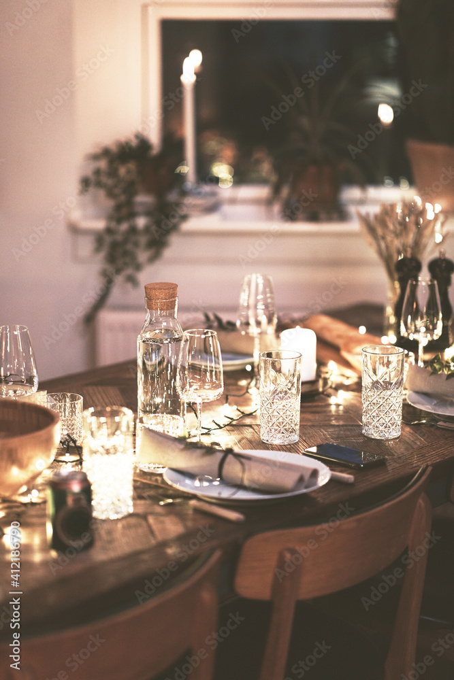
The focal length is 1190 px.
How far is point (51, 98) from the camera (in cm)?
312.7
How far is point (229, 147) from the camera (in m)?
3.448
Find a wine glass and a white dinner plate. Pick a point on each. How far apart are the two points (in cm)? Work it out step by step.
Wine glass: pixel (256, 311), depth ~ 221.1 cm
White dinner plate: pixel (242, 492), depth ~ 168.0 cm
Difference across the image ~ 27.1 cm
Depth difference = 221.1 - 168.0 = 53.1 cm
Straight-line distance = sqrt(difference across the image**2 + depth difference**2) = sqrt(27.1**2 + 53.1**2) = 59.6 cm
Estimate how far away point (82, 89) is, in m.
3.141
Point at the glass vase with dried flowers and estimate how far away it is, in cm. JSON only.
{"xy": [401, 243], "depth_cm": 240.5}
